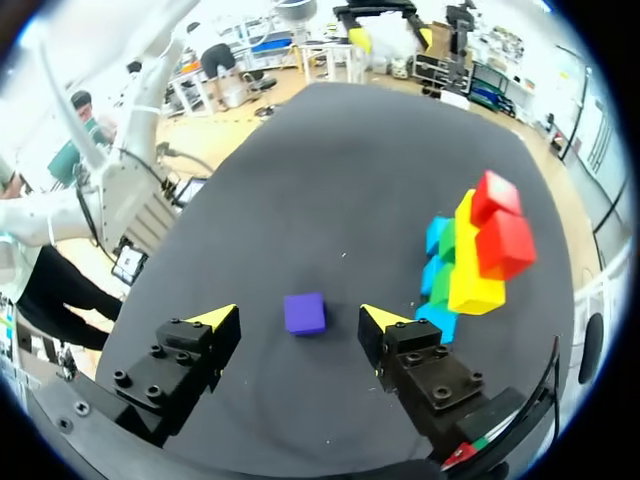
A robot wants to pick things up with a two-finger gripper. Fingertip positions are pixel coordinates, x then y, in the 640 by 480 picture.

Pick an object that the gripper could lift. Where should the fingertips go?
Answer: [[278, 319], [337, 314]]

